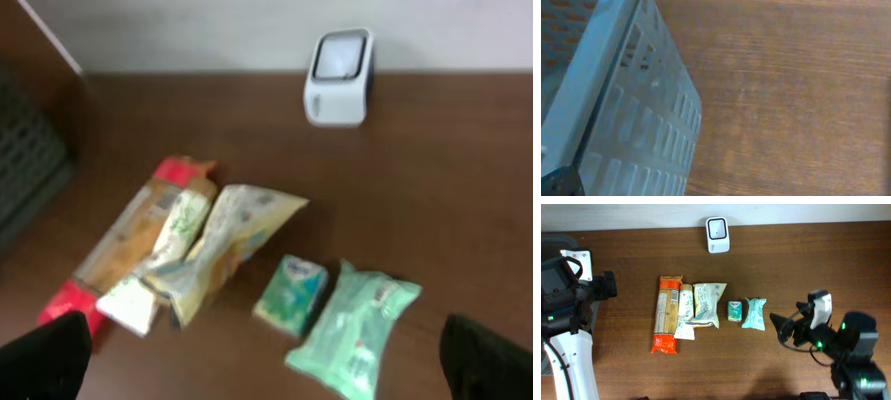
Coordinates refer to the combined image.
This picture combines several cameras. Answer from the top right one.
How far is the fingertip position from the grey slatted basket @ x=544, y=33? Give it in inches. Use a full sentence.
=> Measured from the fingertips, the grey slatted basket @ x=544, y=33 is 14.5 inches away.
